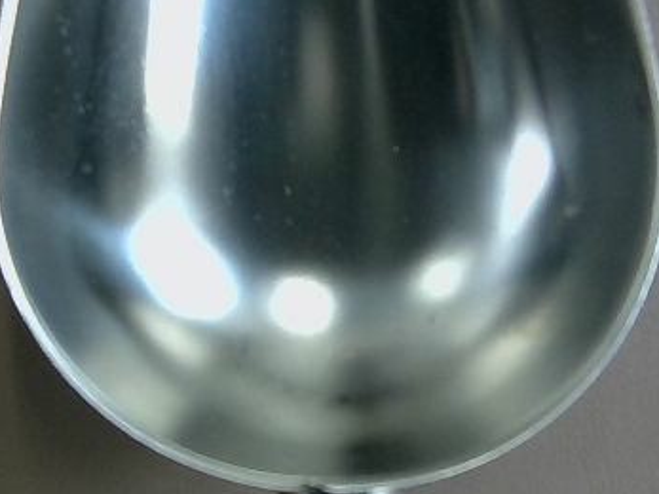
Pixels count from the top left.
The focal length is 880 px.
From the camera's point of view, which is nearer: the surface at x=185, y=352 or the surface at x=525, y=483? Reply in plain English.
The surface at x=185, y=352, I think.

Need depth of the surface at x=492, y=206 from the camera. Use cm. Reply in plain English.
It's roughly 15.3 centimeters from the lens.

What's the z-distance of the surface at x=549, y=44 from the camera in cm? Reply in plain English.
It's about 15.6 centimeters away.

depth of the surface at x=103, y=468
Use cm. Reply in plain English.
Roughly 16.8 centimeters.

Range to the surface at x=574, y=97 in cm? Reply in plain English.
15.5 centimeters, roughly.

